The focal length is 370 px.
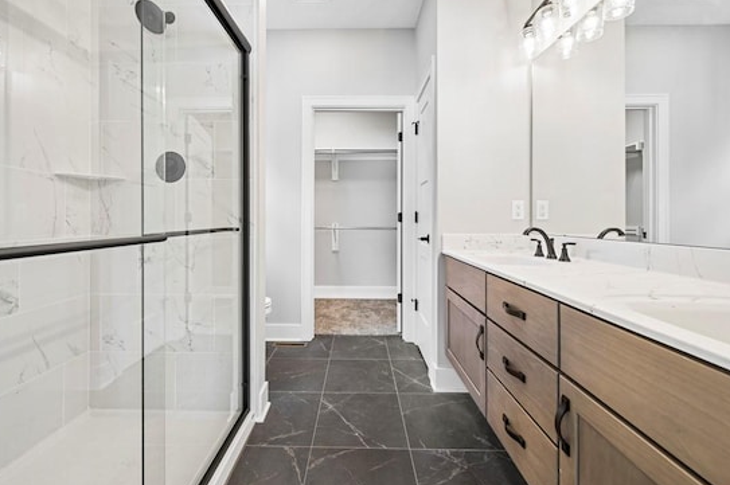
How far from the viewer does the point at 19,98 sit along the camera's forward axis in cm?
118

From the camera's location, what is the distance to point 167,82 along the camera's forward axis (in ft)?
4.10

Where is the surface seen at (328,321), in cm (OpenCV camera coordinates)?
(-37, 80, 374)

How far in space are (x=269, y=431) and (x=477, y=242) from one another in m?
1.54

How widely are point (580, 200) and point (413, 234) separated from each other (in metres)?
1.34

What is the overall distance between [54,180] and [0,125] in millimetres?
251

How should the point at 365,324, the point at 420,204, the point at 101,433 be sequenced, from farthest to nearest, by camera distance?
the point at 365,324 > the point at 420,204 > the point at 101,433

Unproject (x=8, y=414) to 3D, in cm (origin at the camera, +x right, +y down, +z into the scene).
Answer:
(-122, 58, 124)

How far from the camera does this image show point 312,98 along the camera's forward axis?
300cm

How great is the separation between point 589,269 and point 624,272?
0.38ft

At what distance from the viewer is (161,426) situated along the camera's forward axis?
1.20m

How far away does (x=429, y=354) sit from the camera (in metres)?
2.48

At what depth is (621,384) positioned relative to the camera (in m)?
0.75

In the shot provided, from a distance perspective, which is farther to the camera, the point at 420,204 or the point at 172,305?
the point at 420,204

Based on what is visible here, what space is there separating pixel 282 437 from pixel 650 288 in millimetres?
1595

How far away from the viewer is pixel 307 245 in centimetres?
307

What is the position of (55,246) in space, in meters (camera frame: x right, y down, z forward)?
(-0.63, 0.01, 0.73)

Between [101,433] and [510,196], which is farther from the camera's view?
[510,196]

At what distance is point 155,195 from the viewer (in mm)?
1167

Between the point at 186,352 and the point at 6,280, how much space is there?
65 cm

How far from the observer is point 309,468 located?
5.08ft

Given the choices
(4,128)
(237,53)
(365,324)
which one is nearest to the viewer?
(4,128)

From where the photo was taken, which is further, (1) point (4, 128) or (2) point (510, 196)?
(2) point (510, 196)
